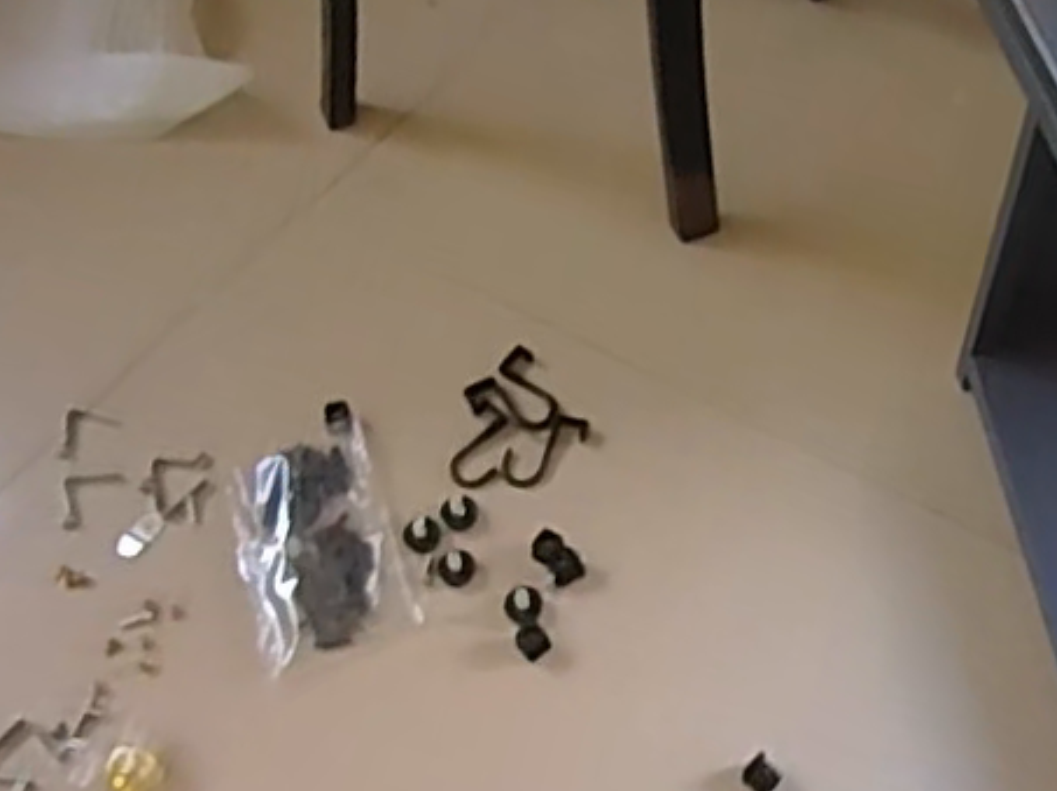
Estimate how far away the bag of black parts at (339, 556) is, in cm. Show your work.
Opposite edges: (288, 445), (351, 647)
Real size ~ 12.0 cm
Size in pixels = sqrt((351 - 288)**2 + (647 - 445)**2) = 212 px
Focal length ~ 1300 px
Distance = focal length * real size / size in pixels = 1300 * 12.0 / 212 = 73.6 cm
